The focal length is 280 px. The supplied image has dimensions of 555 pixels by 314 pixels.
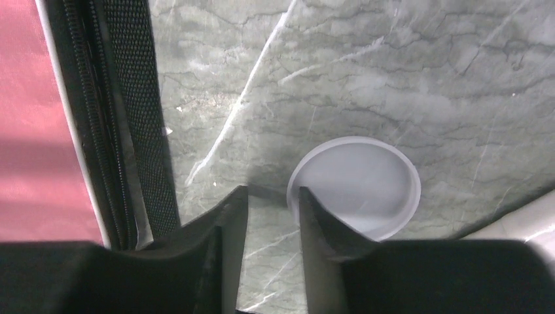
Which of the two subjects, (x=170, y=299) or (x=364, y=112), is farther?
(x=364, y=112)

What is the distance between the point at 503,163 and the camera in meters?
0.137

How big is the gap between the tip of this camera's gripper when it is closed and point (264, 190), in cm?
0.7

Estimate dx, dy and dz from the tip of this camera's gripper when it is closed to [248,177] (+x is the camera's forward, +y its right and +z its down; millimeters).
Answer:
(3, -13, -7)

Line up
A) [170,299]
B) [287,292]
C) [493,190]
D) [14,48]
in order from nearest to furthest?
1. [170,299]
2. [14,48]
3. [493,190]
4. [287,292]

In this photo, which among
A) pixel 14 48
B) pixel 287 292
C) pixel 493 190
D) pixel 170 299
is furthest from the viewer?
pixel 287 292

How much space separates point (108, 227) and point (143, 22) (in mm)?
106

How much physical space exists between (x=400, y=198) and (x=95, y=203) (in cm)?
15.6

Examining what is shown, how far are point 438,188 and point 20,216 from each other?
8.83 inches

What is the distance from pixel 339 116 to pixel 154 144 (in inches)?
3.72

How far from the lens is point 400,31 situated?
0.114 metres

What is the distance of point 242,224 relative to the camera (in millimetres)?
119

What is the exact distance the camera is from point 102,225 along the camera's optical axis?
14.8 centimetres

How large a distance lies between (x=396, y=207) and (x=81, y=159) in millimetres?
159

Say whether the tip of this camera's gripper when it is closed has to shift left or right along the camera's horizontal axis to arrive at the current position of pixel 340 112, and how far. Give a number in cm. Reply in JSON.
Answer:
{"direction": "right", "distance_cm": 3.3}

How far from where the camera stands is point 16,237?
0.160m

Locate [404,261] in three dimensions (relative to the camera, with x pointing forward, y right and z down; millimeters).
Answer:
(32, 14, 12)

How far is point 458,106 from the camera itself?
0.126 m

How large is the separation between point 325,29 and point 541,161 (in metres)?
0.122

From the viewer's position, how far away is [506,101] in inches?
4.87

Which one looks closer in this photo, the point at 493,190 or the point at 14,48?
the point at 14,48

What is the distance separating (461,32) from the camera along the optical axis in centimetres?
11.3

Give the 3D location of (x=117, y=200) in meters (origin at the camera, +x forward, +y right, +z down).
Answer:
(0.150, -0.088, 0.024)

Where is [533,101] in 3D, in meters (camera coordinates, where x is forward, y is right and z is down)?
(0.123, 0.110, -0.024)

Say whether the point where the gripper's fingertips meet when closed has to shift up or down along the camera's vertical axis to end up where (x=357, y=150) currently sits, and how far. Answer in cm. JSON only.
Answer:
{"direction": "up", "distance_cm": 2.1}

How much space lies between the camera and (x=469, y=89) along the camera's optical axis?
0.402 ft

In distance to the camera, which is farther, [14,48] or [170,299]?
[14,48]
